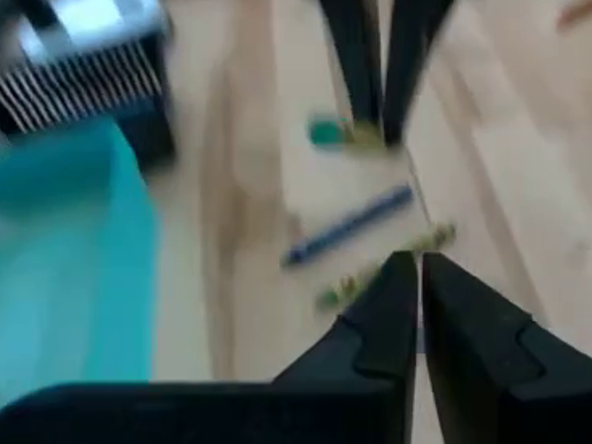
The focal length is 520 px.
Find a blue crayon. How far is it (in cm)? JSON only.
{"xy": [397, 197], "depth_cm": 32.6}
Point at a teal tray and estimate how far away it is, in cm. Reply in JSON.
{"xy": [4, 260], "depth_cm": 33.3}
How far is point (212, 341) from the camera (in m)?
0.28
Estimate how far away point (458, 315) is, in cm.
7.7
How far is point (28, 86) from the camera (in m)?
0.40
